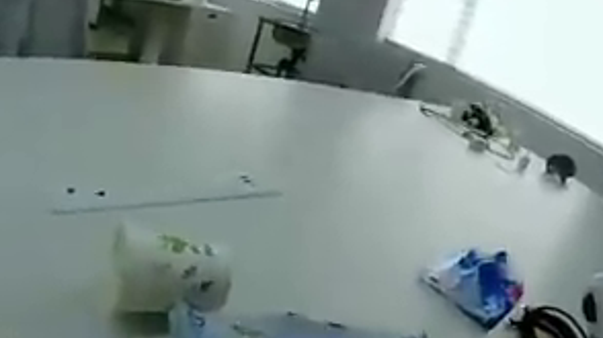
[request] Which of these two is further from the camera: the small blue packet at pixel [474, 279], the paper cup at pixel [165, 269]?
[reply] the small blue packet
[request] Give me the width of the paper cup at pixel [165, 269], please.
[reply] 2.0 in
